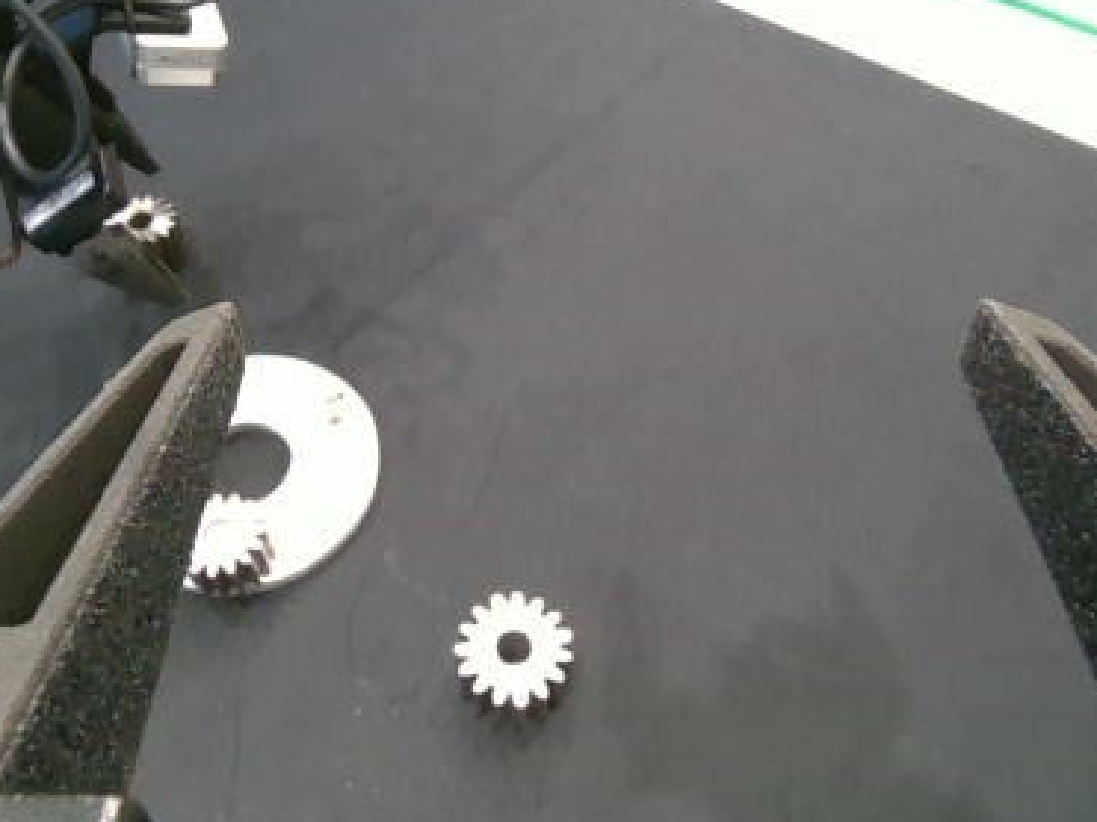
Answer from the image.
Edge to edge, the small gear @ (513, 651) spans 5.0 cm.
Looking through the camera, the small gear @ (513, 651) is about 43.0 cm away.
